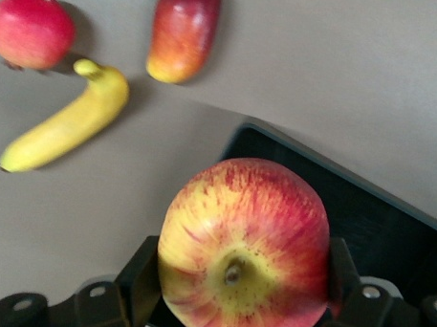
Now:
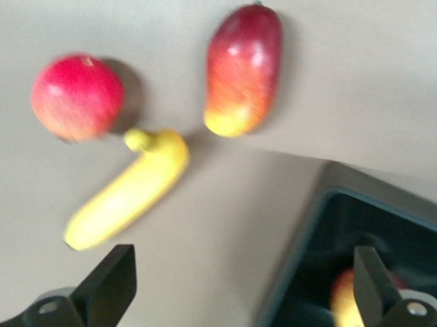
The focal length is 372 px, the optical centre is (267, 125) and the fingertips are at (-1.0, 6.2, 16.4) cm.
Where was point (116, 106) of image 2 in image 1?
[66, 42]
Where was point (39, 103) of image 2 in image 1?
out of view
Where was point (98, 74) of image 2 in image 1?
[53, 10]
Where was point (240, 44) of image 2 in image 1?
[185, 3]
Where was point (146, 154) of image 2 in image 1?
[90, 86]
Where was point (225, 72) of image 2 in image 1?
[169, 24]
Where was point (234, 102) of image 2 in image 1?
[174, 51]
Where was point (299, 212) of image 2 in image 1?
[219, 159]
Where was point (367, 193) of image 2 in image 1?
[273, 132]
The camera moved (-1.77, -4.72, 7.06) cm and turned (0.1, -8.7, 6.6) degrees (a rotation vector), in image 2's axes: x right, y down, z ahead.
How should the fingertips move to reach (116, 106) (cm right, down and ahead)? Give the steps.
In image 1: (66, 42)
Lens distortion: small
With the camera's turn undone = (66, 42) rotated by (-0.1, 8.7, -6.6) degrees = (126, 67)
Disparity in y = 67 - 106 = -39 px
Pixels from centre = 67 - 125 = -58 px
Depth = (focal length * move down - pixels from centre * move ahead) / disparity = (372 * (-4.72) - (-58) * 7.06) / (-39) = (-1755.84 - (-409.48)) / (-39) = -1346.36 / (-39) = 34.5 cm
Right of the camera: about -14.2 cm
Down from the camera: about -1.8 cm
From the fingertips = (right, down, depth) - fingertips = (-14.2, -1.8, 34.5) - (-1.0, 6.2, 16.4) = (-13.2, -8.0, 18.1) cm
Between the fingers? no
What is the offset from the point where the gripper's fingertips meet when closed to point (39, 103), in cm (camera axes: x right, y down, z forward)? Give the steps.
In image 1: out of view, so can't triangulate
Estimated depth: about 32.0 cm
Right of the camera: about -19.9 cm
Down from the camera: about -1.9 cm
From the fingertips = (right, down, depth) - fingertips = (-19.9, -1.9, 32.0) - (-1.0, 6.2, 16.4) = (-18.9, -8.1, 15.6) cm
Between the fingers? no
